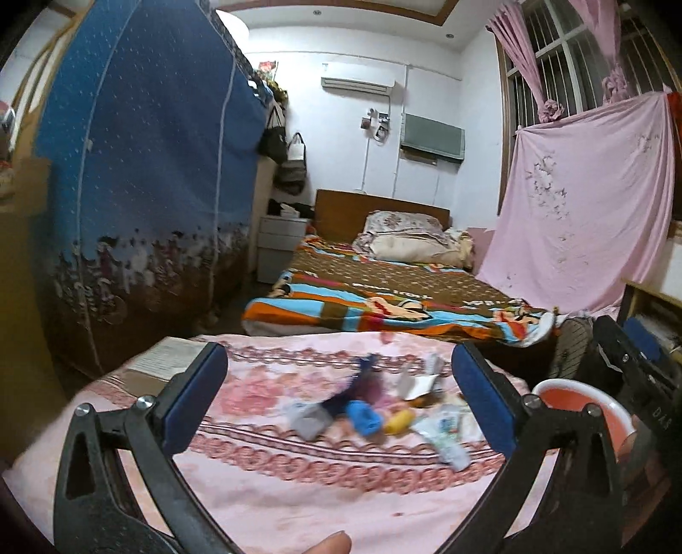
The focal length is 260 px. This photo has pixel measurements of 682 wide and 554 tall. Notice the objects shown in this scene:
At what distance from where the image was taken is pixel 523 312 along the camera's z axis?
3.165 feet

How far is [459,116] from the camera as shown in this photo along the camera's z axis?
2.388 m

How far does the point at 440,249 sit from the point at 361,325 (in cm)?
163.6

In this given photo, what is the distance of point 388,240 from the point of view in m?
2.110

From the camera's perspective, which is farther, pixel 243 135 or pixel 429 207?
pixel 429 207

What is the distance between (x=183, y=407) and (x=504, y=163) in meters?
2.287

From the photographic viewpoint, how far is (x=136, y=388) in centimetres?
20.1

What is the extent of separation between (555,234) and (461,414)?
1.480 meters

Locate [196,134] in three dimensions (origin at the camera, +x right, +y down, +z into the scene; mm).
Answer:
(-567, -560, 848)

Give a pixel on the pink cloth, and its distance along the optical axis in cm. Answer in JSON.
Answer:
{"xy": [277, 482], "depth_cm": 15.0}

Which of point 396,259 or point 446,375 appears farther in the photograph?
point 396,259

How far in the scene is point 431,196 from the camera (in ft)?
8.505

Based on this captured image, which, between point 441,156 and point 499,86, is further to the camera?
point 441,156

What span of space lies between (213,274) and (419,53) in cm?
324.5

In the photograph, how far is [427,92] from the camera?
2336 millimetres

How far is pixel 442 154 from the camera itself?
2413 millimetres

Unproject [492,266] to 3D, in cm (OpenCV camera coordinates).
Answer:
(113.7, -4.1, 166.3)

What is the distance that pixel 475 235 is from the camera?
209.8 cm
